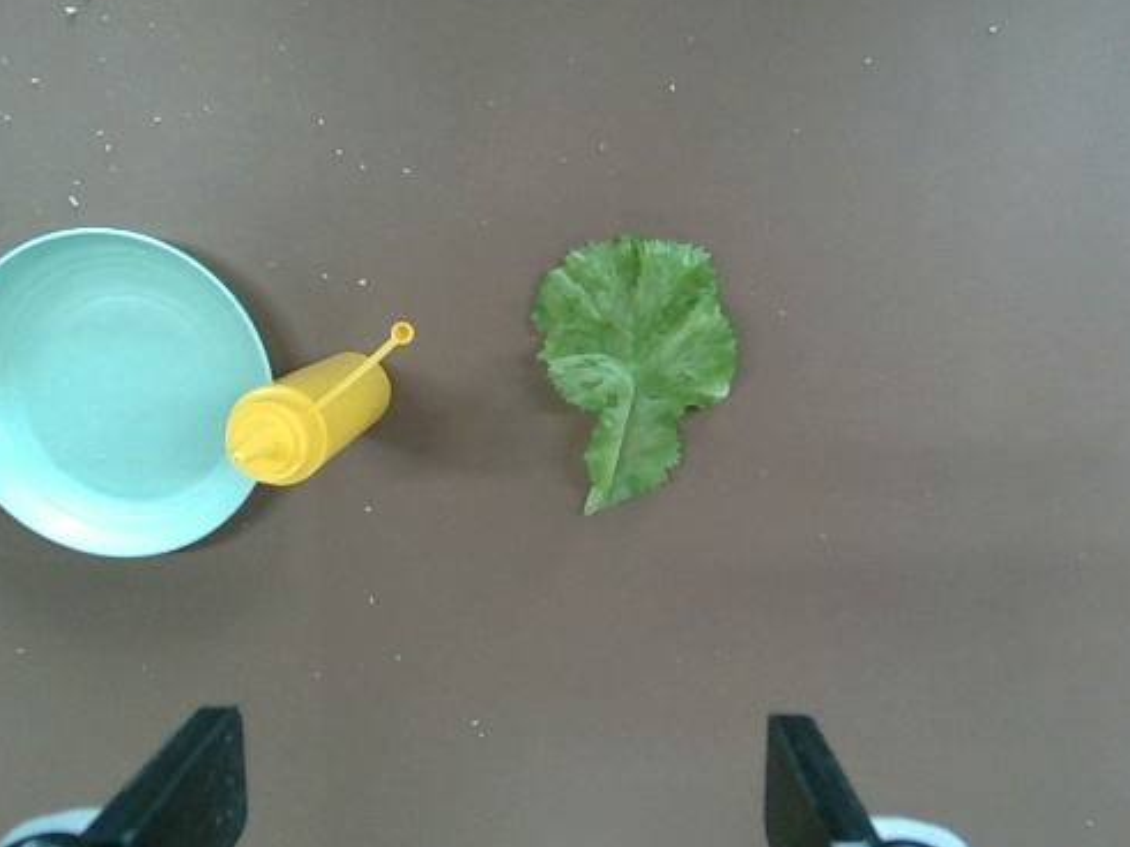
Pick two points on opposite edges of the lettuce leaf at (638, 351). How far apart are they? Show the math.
Real size ≈ 14.1 cm
Edges: (606, 243), (673, 468)
Size in the image = √((673 − 606)² + (468 − 243)²) = 235 px
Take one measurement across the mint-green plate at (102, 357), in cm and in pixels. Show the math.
Real size ≈ 19.6 cm
Edges: (77, 548), (130, 233)
Size in the image = √((130 − 77)² + (548 − 233)²) = 319 px
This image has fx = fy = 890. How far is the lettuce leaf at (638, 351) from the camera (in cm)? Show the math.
Distance = focal length × real size ÷ size in the image = 890 × 14.1 ÷ 235 = 53.4 cm
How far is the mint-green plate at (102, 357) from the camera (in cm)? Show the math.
Distance = focal length × real size ÷ size in the image = 890 × 19.6 ÷ 319 = 54.7 cm
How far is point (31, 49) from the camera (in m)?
0.52
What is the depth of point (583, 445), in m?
0.56
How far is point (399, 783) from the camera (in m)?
0.60
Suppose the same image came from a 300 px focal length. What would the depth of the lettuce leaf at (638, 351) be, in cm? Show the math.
Distance = focal length × real size ÷ size in the image = 300 × 14.1 ÷ 235 = 18.0 cm
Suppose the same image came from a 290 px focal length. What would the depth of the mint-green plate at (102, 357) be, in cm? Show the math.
Distance = focal length × real size ÷ size in the image = 290 × 19.6 ÷ 319 = 17.8 cm
